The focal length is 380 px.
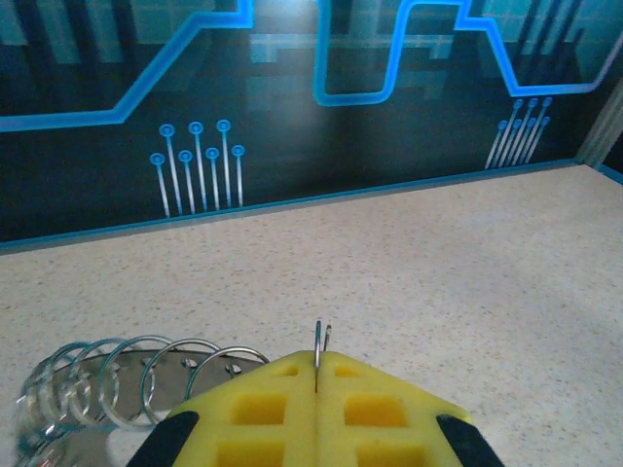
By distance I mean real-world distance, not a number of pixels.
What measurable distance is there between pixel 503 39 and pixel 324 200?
1.250 feet

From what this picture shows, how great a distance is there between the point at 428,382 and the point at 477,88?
498 mm

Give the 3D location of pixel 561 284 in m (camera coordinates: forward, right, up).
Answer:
(0.503, 0.335, -0.069)

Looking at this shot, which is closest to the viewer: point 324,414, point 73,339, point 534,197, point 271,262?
point 324,414

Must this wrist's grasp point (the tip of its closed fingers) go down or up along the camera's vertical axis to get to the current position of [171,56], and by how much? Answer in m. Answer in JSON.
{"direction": "up", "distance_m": 0.242}

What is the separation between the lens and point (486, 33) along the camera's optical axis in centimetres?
57.6

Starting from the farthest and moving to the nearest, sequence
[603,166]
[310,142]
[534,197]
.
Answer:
[603,166] → [534,197] → [310,142]

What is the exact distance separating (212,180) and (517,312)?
0.45 metres

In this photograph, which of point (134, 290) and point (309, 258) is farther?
point (309, 258)

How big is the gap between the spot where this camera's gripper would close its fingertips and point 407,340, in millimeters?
349

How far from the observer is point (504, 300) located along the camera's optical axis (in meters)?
0.47

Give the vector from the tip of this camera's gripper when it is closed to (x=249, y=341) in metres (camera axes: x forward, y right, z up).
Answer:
(0.305, -0.066, -0.080)

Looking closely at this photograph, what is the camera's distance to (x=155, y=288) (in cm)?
44.6

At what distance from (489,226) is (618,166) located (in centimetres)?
45.0

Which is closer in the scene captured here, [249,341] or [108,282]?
[249,341]

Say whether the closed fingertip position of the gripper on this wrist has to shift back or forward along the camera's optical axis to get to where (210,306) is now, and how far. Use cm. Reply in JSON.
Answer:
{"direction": "forward", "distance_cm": 33.8}

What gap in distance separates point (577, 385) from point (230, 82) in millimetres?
526

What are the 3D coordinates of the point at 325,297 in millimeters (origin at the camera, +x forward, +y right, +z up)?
(455, 17, -77)

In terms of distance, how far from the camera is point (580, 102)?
0.74 metres

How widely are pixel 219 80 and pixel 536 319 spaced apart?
1.608 ft

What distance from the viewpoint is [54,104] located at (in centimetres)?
43.0

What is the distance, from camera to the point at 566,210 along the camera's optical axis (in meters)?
0.65

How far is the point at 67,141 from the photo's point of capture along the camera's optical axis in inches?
18.04

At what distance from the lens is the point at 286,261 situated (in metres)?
0.50

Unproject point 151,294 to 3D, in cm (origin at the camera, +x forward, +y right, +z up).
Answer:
(43.9, -18.6, -7.1)

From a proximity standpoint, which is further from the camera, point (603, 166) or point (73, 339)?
point (603, 166)

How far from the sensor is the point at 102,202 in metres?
0.52
